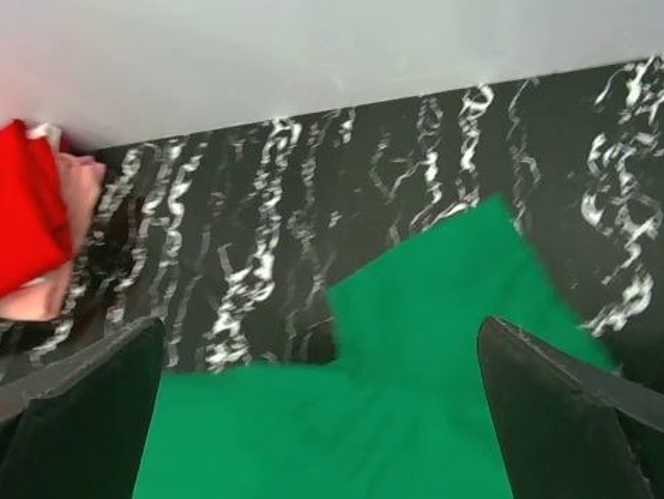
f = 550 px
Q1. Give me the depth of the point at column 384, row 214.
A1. 51.0 centimeters

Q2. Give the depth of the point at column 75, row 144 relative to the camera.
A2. 76.9 centimeters

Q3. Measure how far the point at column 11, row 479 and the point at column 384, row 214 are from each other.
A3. 44.8 centimeters

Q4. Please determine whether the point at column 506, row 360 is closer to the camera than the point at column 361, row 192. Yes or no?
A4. yes

